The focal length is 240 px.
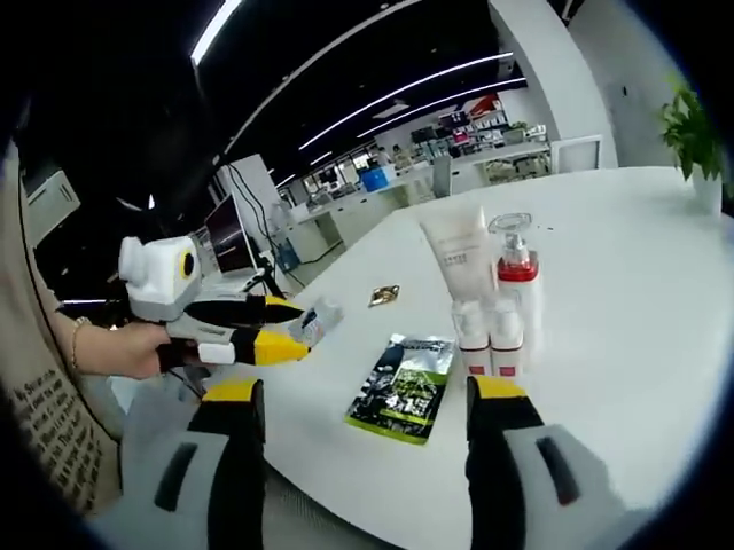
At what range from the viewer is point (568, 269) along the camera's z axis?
295 millimetres

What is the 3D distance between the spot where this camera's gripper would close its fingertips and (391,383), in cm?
18.3

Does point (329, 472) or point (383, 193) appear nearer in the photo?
point (329, 472)

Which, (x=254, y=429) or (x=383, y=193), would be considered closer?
(x=254, y=429)

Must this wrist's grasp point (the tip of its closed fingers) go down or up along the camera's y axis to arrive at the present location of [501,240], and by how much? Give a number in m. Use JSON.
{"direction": "up", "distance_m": 0.084}

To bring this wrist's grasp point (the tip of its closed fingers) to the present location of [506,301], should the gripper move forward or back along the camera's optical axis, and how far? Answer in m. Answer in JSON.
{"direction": "forward", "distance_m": 0.033}

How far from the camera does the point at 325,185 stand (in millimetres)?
5441

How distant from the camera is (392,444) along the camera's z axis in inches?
8.22

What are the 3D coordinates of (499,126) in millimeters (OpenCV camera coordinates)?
(2941, -3226, 3908)

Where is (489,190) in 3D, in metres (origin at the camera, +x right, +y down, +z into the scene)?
(0.530, -0.357, 0.883)

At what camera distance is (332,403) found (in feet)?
0.975

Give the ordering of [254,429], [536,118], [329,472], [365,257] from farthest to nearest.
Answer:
[536,118], [365,257], [329,472], [254,429]

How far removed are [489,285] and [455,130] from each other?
5156 millimetres

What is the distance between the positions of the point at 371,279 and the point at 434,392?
0.393 metres

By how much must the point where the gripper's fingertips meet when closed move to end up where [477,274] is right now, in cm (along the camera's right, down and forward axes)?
(9.2, -5.6, 7.5)

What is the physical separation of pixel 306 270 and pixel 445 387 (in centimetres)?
355.1

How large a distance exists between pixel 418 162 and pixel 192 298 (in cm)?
571.0

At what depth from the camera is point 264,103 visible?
2.585 m

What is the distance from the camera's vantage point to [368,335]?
0.408 meters

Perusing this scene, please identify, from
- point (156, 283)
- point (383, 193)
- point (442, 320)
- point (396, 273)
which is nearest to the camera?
point (156, 283)

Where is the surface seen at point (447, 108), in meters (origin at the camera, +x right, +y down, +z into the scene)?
(1.920, -3.827, 4.334)

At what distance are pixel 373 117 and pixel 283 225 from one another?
346.7cm

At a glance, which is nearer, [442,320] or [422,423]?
[422,423]

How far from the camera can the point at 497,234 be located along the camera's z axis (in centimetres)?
17.9

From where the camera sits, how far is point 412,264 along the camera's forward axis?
1.924 feet

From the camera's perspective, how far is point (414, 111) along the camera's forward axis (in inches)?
183.60

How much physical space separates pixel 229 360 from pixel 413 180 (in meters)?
2.705
